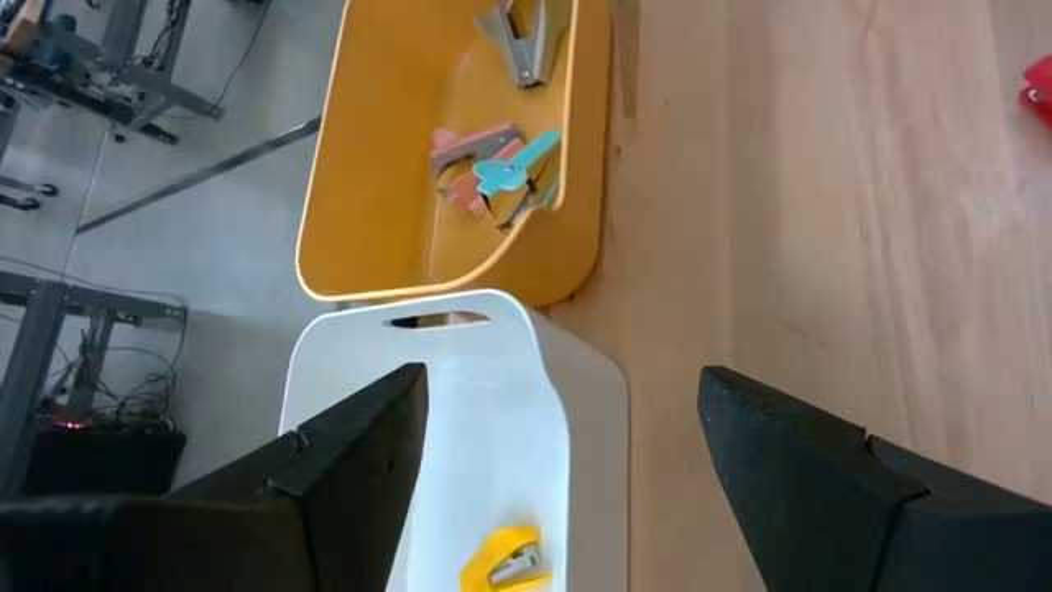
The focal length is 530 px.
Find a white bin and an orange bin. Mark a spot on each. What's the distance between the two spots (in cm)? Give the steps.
White bin: at (495, 413), depth ~ 26.7 cm
Orange bin: at (396, 165), depth ~ 31.5 cm
Difference in the image plane ~ 15.0 cm
Depth difference = 31.5 - 26.7 = 4.8 cm
Total distance = sqrt(difference in the image plane**2 + depth difference**2) = sqrt(15.0**2 + 4.8**2) = 15.7 cm
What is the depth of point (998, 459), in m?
0.157
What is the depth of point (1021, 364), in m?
0.159
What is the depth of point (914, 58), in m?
0.195
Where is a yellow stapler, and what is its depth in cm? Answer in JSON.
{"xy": [502, 564], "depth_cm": 22.7}
